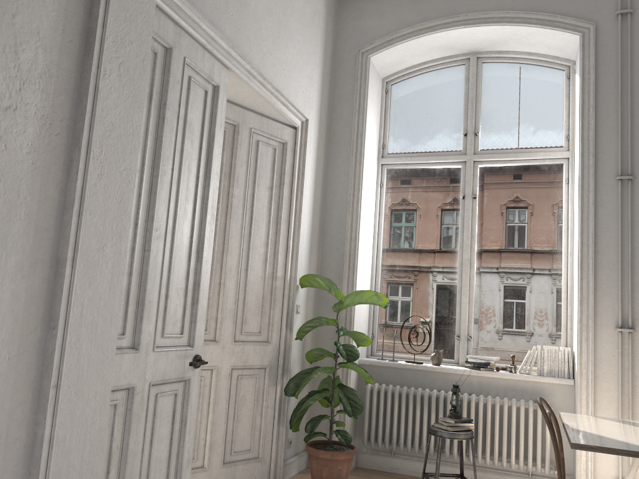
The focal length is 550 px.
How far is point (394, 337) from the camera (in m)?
4.970
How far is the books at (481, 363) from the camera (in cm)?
476.7
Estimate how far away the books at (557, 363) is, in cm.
457.7
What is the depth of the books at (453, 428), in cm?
424.8
